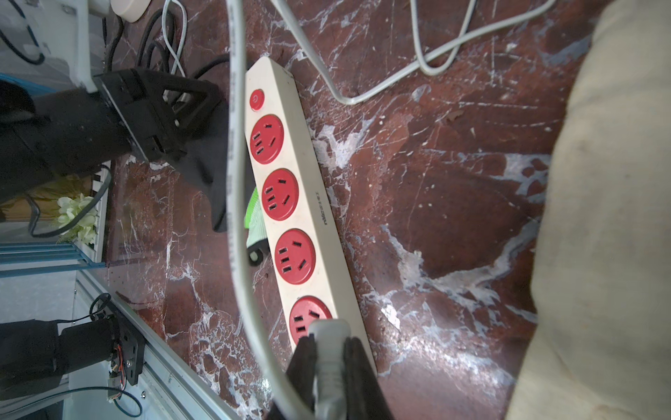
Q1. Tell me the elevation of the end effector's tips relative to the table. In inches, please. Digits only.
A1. 3.0

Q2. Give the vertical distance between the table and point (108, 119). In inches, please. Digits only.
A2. 3.8

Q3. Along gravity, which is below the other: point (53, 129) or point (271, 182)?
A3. point (271, 182)

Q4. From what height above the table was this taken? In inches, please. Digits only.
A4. 6.3

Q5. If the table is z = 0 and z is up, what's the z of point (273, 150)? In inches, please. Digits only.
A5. 1.2

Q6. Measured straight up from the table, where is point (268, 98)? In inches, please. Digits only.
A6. 1.1

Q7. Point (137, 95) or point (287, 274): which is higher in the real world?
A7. point (137, 95)

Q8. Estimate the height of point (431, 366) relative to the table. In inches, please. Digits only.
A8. 0.0

